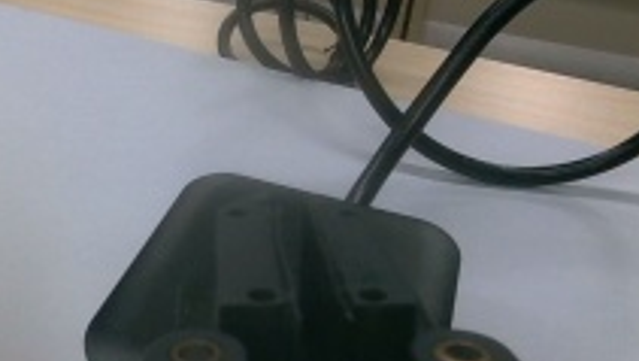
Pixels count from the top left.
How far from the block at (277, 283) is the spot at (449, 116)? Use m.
About 0.228 metres.

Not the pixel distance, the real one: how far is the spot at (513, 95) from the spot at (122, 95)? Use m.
About 0.191 metres.

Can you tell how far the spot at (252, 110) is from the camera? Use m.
About 0.281 metres.

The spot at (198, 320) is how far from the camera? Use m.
About 0.088 metres.

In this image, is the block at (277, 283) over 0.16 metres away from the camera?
Nope.

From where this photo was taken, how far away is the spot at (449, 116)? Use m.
About 0.299 metres.

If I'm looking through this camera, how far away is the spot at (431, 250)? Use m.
About 0.122 metres.

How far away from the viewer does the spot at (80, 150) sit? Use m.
About 0.245 metres.

